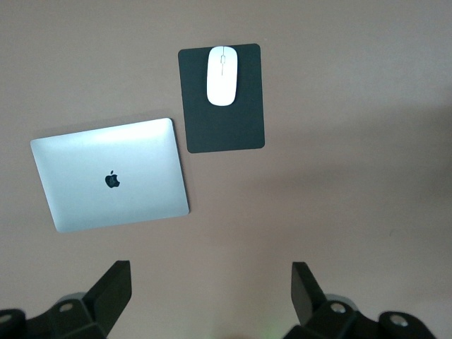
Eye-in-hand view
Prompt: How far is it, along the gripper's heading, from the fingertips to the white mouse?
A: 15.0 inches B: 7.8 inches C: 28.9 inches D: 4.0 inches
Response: A

